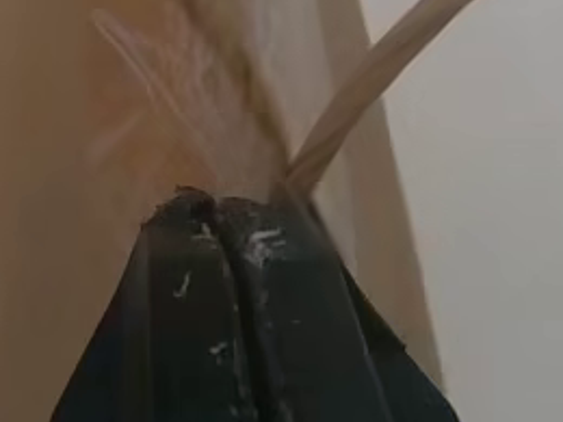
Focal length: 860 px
Query: I want to know how far the spot at (343, 394) is from the camera.
Result: 6.6 cm
Query: What's the camera's distance to the spot at (408, 412)?
Result: 6.8 cm
Query: How far are the spot at (343, 394) and the spot at (182, 247) from each other?
Result: 2.0 cm
Query: Could you check if the spot at (269, 262) is closer to the camera than 20 cm?
Result: yes
Query: How far into the scene is the spot at (150, 260), counting from the camera?
Result: 7.5 cm
